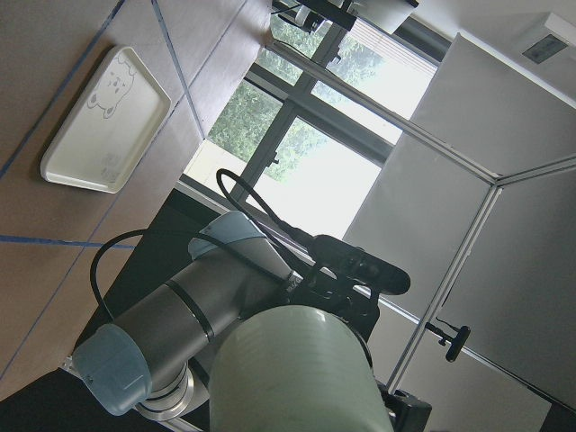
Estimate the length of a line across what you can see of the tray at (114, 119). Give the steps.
Physical size ~ 22.4 cm
Edge pixels: (74, 185), (147, 68)
Size in pixels = sqrt((147 - 74)**2 + (185 - 68)**2) = 138 px
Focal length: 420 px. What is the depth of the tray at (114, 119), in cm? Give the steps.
Distance from the camera = focal length * physical size / size in pixels = 420 * 22.4 / 138 = 68.2 cm
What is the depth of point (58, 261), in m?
0.802
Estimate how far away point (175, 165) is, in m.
1.206
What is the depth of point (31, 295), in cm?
77.1
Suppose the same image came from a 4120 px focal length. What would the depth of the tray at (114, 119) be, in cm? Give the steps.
Distance from the camera = focal length * physical size / size in pixels = 4120 * 22.4 / 138 = 668.8 cm
